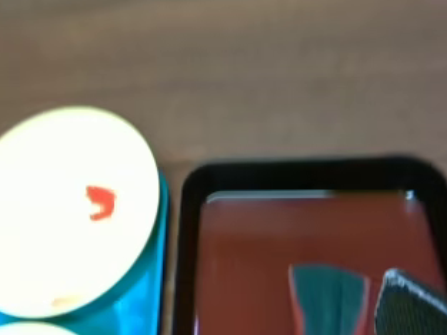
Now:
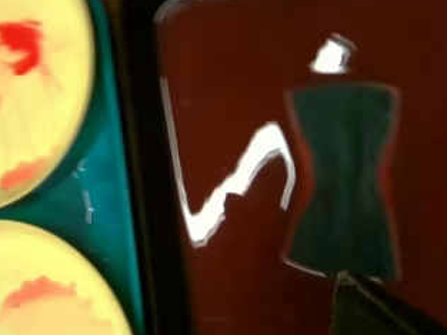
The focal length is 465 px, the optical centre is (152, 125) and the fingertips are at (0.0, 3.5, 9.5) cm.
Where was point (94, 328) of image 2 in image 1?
out of view
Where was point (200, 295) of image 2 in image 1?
out of view
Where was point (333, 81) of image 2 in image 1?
[324, 265]
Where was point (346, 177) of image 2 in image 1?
[328, 333]
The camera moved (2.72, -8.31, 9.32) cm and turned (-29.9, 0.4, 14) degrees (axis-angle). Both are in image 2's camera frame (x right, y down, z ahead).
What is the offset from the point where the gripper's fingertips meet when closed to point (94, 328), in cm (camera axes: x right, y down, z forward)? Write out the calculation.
In image 1: out of view, so can't triangulate
Depth by eye ≈ 26.0 cm
Right of the camera ≈ -3.3 cm
Down from the camera ≈ 11.5 cm
From the fingertips = (right, down, depth) - fingertips = (-3.3, 11.5, 26.0) - (0.0, 3.5, 9.5) = (-3.3, 8.0, 16.5) cm
Between the fingers? no
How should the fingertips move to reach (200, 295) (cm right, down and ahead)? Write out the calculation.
In image 1: out of view, so can't triangulate
Depth by eye ≈ 25.1 cm
Right of the camera = (x - centre x) · depth / focal length = (200 - 152) · 25.1 / 465 = 2.6 cm
Down from the camera = (y - centre y) · depth / focal length = (295 - 125) · 25.1 / 465 = 9.2 cm
From the fingertips = (right, down, depth) - fingertips = (2.6, 9.2, 25.1) - (0.0, 3.5, 9.5) = (2.6, 5.7, 15.6) cm
Between the fingers? no
